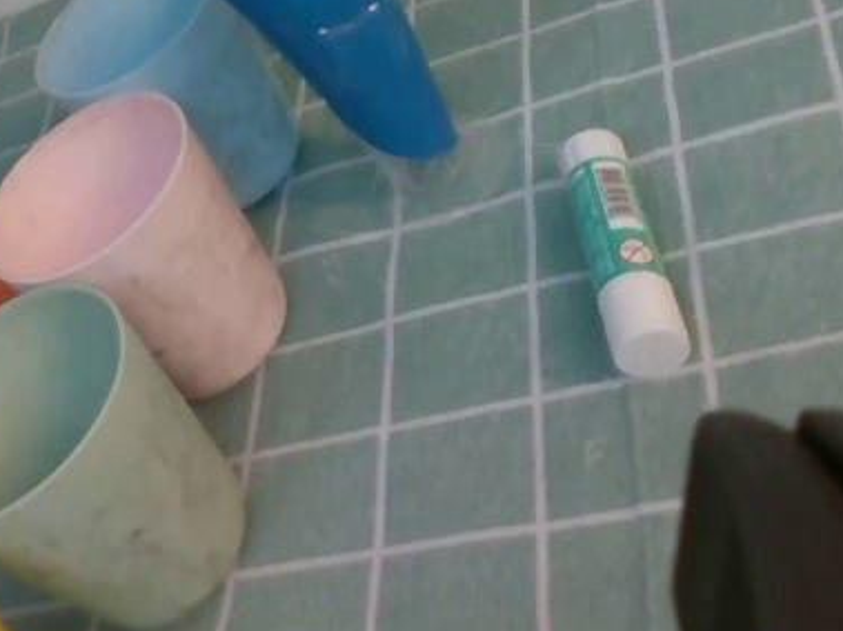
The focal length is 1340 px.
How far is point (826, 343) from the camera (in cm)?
35.2
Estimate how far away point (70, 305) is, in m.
0.393
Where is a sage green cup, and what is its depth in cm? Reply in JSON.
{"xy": [7, 421], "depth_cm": 40.6}
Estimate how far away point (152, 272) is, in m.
0.408
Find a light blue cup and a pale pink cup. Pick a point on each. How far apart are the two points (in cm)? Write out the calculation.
Light blue cup: pixel (145, 29), depth: about 49.9 cm
Pale pink cup: pixel (114, 203), depth: about 45.8 cm
Gap across the image: about 6.3 cm
Depth gap = 49.9 - 45.8 = 4.1 cm
Total distance = sqrt(gap across the image^2 + depth gap^2) = sqrt(6.3^2 + 4.1^2) = 7.5 cm
